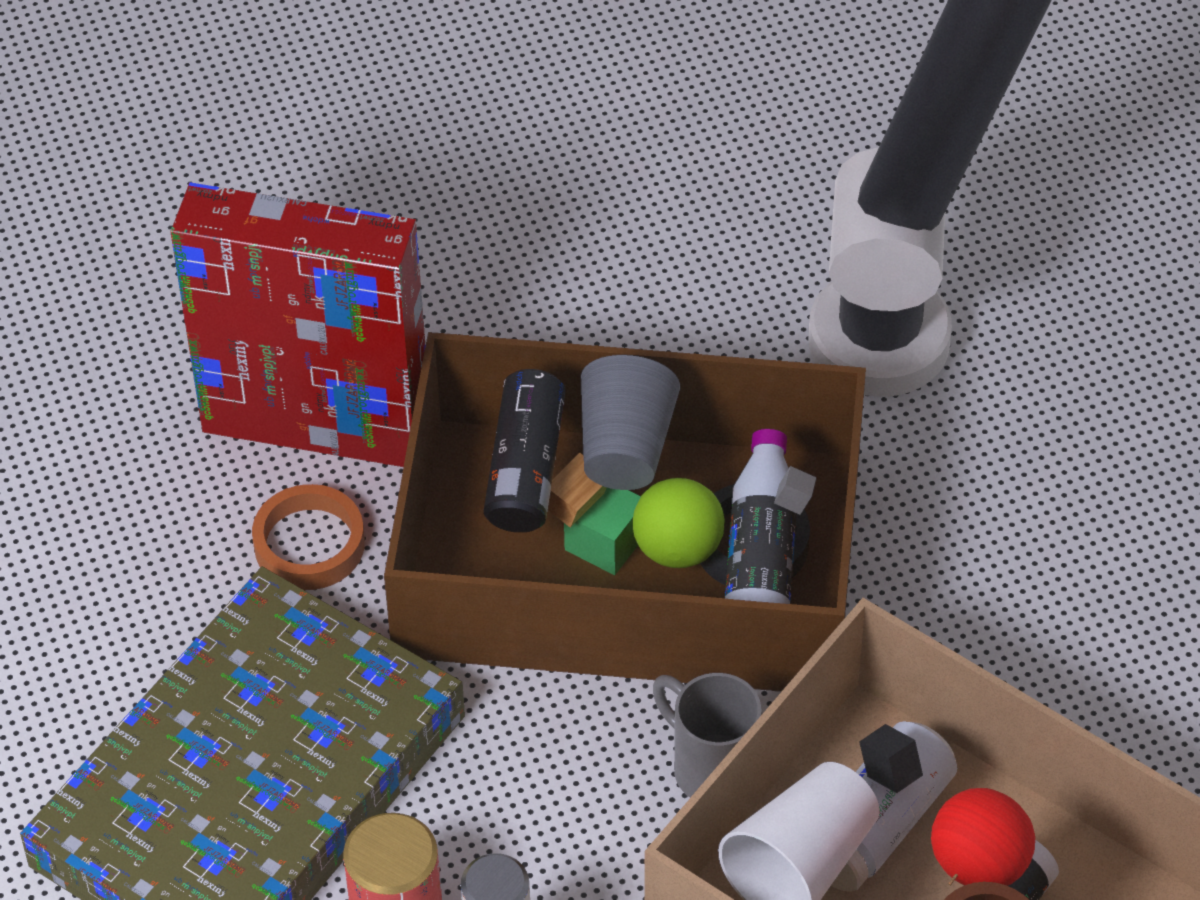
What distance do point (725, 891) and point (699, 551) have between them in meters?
0.30

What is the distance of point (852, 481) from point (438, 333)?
38.8 centimetres

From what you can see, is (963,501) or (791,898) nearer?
(791,898)

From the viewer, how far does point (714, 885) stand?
9.675ft

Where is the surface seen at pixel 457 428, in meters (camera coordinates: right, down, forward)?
(-0.127, -0.019, 3.234)

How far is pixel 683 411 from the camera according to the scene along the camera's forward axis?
10.462 ft

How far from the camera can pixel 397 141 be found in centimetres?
344.7

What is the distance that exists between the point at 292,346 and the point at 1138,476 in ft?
2.46

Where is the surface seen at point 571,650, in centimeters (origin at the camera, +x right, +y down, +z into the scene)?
(-2.4, 16.8, 305.2)

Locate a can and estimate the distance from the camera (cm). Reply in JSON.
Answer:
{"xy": [524, 451], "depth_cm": 305.0}

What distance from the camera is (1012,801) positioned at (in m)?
2.82

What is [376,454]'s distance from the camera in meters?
3.21

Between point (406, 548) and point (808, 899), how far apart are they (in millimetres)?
480

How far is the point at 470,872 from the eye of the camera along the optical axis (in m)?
2.81

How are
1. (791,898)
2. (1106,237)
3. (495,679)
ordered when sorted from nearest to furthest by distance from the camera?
(791,898)
(495,679)
(1106,237)

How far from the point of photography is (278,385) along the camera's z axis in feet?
10.36

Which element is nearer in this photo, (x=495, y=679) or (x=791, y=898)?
(x=791, y=898)

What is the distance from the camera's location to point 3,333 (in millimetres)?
3310

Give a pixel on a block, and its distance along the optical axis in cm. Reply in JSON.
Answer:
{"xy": [605, 531], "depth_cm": 310.1}
